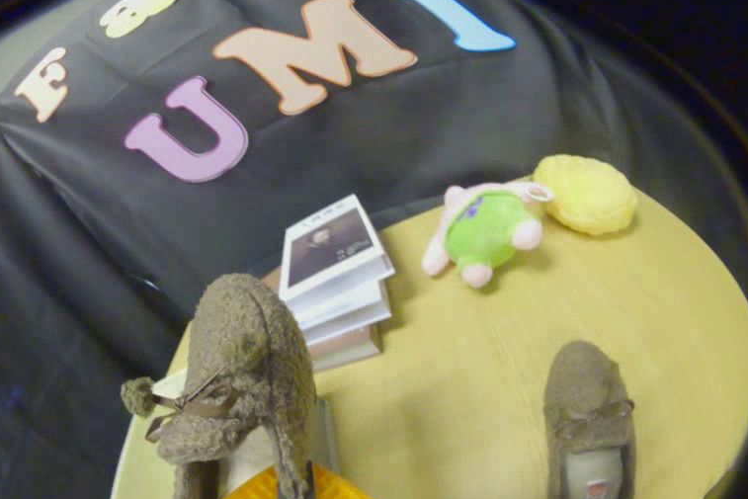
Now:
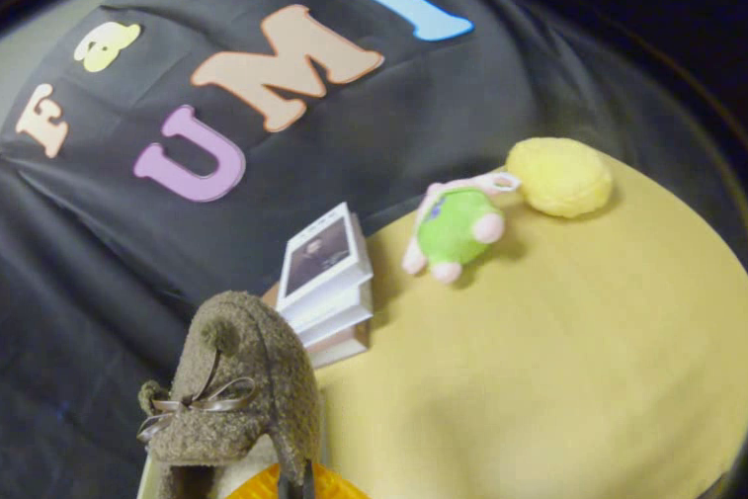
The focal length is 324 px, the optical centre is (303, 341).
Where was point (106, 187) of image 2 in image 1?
[91, 157]
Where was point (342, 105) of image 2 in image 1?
[364, 97]
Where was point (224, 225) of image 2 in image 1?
[211, 208]
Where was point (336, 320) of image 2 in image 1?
[349, 318]
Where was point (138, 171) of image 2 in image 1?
[129, 142]
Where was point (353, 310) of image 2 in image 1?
[371, 308]
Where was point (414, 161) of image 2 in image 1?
[427, 163]
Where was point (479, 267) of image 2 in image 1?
[504, 274]
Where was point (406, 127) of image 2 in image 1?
[425, 129]
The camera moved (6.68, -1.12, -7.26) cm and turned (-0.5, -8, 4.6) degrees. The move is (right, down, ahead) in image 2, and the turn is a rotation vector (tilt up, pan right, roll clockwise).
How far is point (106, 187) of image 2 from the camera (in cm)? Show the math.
In image 1: (91, 157)
Lens distortion: too large to triangulate
Estimated depth ≈ 82.7 cm
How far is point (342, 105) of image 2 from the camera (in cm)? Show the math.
In image 1: (364, 97)
Lens distortion: too large to triangulate
Estimated depth ≈ 57.1 cm
